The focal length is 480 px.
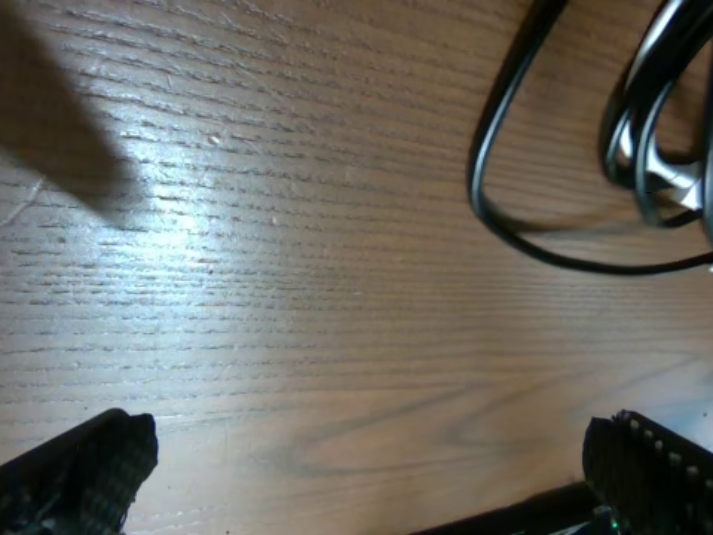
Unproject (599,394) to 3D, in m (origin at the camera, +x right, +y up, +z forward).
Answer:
(0.152, -0.080, 0.295)

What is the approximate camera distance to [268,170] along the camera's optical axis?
0.112m

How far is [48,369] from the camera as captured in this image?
0.131m

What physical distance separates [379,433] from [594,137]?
0.514 feet

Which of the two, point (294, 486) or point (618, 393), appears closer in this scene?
point (294, 486)

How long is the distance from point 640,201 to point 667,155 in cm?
1.8

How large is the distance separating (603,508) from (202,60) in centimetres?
51.5

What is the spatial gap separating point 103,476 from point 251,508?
17.1cm

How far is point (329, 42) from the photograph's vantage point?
0.096 metres

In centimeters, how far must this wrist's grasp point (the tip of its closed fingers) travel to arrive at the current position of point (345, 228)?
5.8

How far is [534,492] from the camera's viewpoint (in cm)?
41.4

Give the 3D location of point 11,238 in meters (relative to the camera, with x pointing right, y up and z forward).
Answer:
(-0.072, 0.006, 0.103)

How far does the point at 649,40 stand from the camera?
12.0 centimetres

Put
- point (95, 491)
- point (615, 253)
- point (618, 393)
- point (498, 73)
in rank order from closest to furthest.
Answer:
1. point (95, 491)
2. point (498, 73)
3. point (615, 253)
4. point (618, 393)

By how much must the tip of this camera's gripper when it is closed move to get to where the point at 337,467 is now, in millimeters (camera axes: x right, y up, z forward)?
(-12, -64, 141)

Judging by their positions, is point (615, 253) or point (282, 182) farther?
point (615, 253)

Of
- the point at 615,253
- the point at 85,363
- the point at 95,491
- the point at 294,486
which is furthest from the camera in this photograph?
the point at 294,486

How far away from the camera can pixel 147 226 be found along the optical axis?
11.2 cm

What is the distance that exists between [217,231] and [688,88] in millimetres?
141

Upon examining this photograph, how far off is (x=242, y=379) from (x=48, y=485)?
3.58 inches

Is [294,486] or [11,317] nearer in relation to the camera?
[11,317]

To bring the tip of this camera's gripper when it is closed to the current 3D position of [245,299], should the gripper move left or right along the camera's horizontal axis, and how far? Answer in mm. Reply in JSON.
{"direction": "left", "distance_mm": 34}

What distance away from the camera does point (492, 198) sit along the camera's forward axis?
143mm

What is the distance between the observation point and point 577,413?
308 millimetres

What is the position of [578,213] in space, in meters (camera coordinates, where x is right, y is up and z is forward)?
(0.076, 0.019, 0.162)

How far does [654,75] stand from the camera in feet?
0.416

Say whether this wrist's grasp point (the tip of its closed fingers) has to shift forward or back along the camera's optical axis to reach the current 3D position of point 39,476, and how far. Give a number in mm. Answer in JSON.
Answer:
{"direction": "back", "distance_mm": 25}
